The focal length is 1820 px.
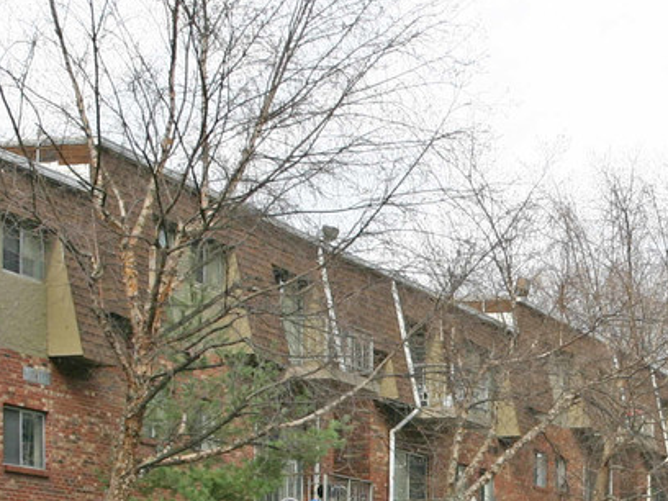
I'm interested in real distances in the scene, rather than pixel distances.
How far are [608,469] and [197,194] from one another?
18572 mm

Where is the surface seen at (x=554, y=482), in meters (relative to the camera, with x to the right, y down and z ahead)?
(5.63, 5.94, 46.37)

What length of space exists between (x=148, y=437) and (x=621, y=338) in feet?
36.9

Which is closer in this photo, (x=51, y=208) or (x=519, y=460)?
(x=51, y=208)

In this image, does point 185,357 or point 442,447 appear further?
point 442,447

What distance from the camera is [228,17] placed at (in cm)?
2057

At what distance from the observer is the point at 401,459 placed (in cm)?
3845

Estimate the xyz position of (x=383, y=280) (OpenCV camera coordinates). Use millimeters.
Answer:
(624, 378, 22852)

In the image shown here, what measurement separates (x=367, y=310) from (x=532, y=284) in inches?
130

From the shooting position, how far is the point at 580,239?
35.7m

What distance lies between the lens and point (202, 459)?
74.6ft

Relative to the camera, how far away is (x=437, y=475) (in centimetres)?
4056

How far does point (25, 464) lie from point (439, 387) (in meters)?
9.69

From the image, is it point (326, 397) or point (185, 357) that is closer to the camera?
point (185, 357)

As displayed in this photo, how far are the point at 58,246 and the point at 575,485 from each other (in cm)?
2434

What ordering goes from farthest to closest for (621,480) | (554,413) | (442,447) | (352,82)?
(621,480), (442,447), (554,413), (352,82)

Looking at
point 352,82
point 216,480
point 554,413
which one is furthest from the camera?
point 554,413

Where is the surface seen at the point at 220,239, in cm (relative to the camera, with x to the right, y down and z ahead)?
(-146, -13, 2406)

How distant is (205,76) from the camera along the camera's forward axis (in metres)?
20.4

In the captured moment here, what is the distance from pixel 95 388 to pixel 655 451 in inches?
652

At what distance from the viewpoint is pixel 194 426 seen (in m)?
22.5

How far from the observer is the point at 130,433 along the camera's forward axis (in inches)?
798

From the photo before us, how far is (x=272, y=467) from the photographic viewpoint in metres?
25.5
